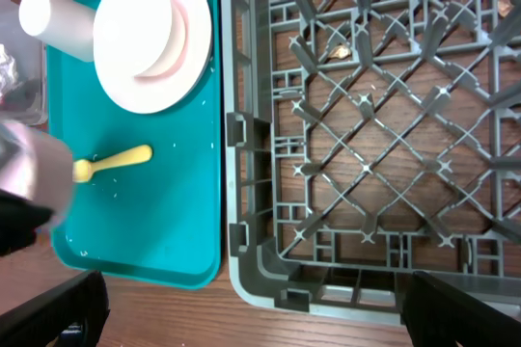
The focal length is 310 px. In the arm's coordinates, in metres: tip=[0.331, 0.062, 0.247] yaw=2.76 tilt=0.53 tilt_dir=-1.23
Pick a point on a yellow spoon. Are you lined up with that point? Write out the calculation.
Yellow spoon: at (114, 165)
Going straight down, the gripper lands at: (341, 198)
Gap right in the picture ≈ -0.309 m
Gap up in the picture ≈ 0.031 m
Picture right, in the arm's axes = (cos(yaw), sin(yaw)) = (cos(2.76), sin(2.76)) = (-0.928, 0.372)
Picture up, in the arm's axes = (-sin(yaw), cos(yaw)) = (-0.372, -0.928)
Move = gap right · picture right + gap up · picture up = -0.309 · (-0.928, 0.372) + 0.031 · (-0.372, -0.928) = (0.275, -0.144) m
New position = tip + move = (0.331, 0.062) + (0.275, -0.144) = (0.606, -0.082) m
Length of the move = √(0.275² + (-0.144)²) = 0.310 m
Lined up (within 0.02 m)? 0.310 ≥ 0.02, so no
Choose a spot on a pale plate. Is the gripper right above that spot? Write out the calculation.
Pale plate: at (194, 71)
Going straight down, the gripper lands at: (341, 198)
Gap right in the picture ≈ -0.173 m
Gap up in the picture ≈ 0.145 m
Picture right, in the arm's axes = (cos(yaw), sin(yaw)) = (cos(2.76), sin(2.76)) = (-0.928, 0.372)
Picture up, in the arm's axes = (-sin(yaw), cos(yaw)) = (-0.372, -0.928)
Move = gap right · picture right + gap up · picture up = -0.173 · (-0.928, 0.372) + 0.145 · (-0.372, -0.928) = (0.107, -0.199) m
New position = tip + move = (0.331, 0.062) + (0.107, -0.199) = (0.438, -0.137) m
Length of the move = √(0.107² + (-0.199)²) = 0.226 m
Lined up (within 0.02 m)? 0.226 ≥ 0.02, so no
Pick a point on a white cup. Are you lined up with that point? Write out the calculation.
White cup: at (55, 23)
Going straight down, the gripper lands at: (341, 198)
Gap right in the picture ≈ -0.338 m
Gap up in the picture ≈ 0.207 m
Picture right, in the arm's axes = (cos(yaw), sin(yaw)) = (cos(2.76), sin(2.76)) = (-0.928, 0.372)
Picture up, in the arm's axes = (-sin(yaw), cos(yaw)) = (-0.372, -0.928)
Move = gap right · picture right + gap up · picture up = -0.338 · (-0.928, 0.372) + 0.207 · (-0.372, -0.928) = (0.237, -0.318) m
New position = tip + move = (0.331, 0.062) + (0.237, -0.318) = (0.568, -0.256) m
Length of the move = √(0.237² + (-0.318)²) = 0.397 m
Lined up (within 0.02 m)? 0.397 ≥ 0.02, so no
